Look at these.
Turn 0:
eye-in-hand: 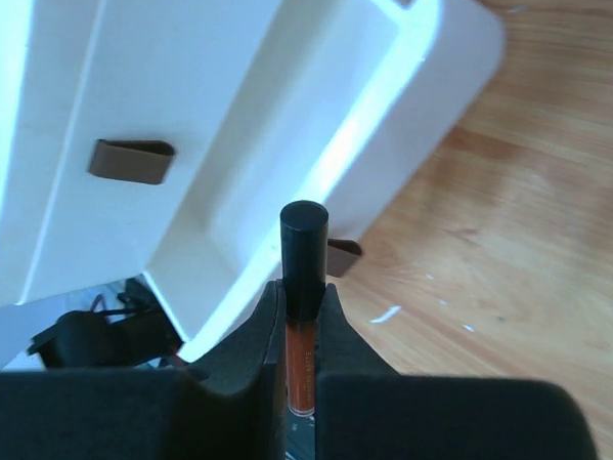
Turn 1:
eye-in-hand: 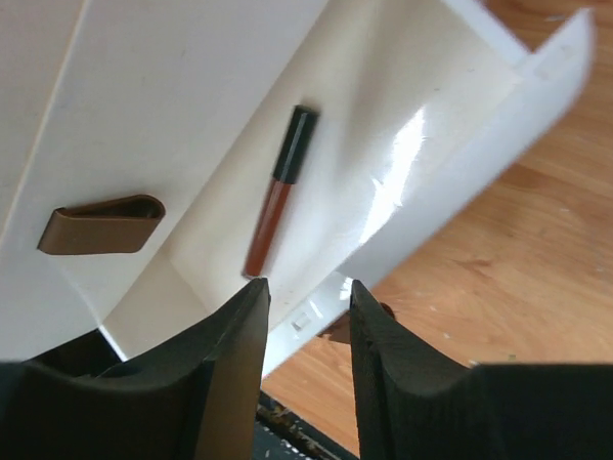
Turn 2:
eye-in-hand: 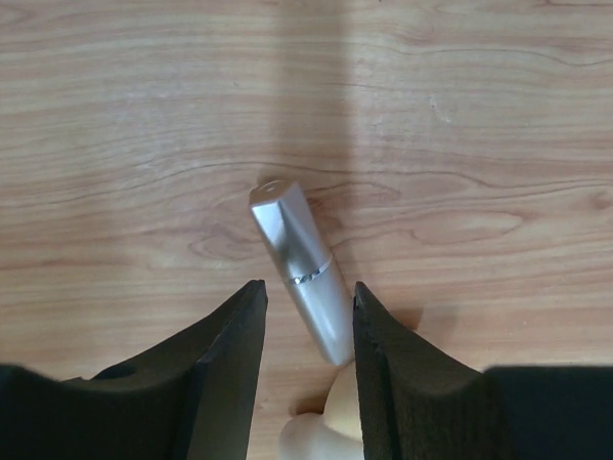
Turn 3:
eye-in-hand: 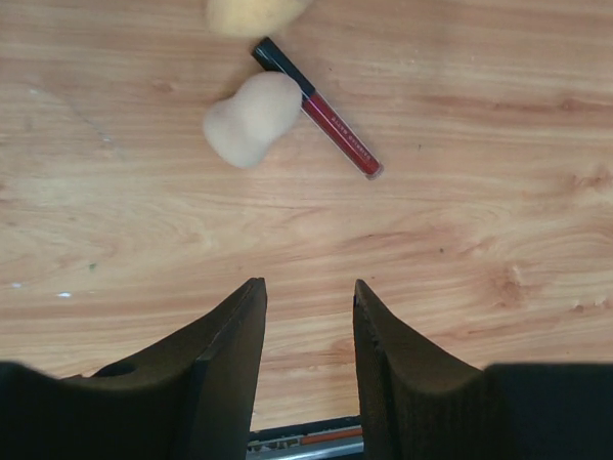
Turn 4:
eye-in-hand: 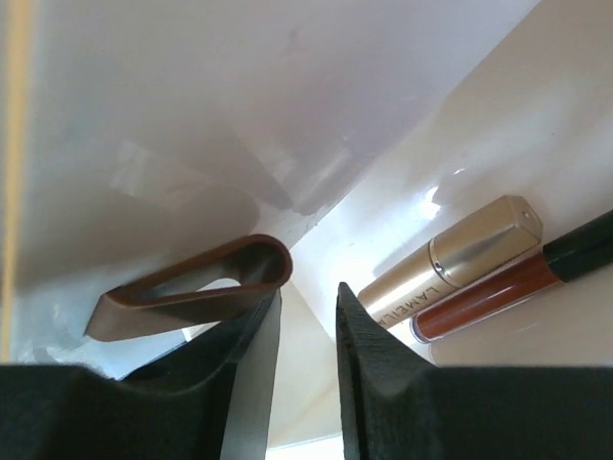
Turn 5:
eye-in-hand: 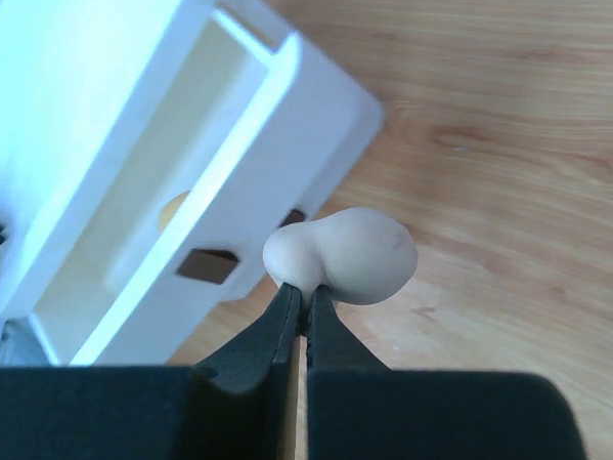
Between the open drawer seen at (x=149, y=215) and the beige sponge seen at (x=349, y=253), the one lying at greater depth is the open drawer.
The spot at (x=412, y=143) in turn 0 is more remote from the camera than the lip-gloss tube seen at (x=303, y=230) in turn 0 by 10.3 cm.
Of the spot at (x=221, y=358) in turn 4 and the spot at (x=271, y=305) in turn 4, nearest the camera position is the spot at (x=221, y=358) in turn 4.
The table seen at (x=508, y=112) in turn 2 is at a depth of 14.8 cm.
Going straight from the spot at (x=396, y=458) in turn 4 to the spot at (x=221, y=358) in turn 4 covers 4.5 cm.
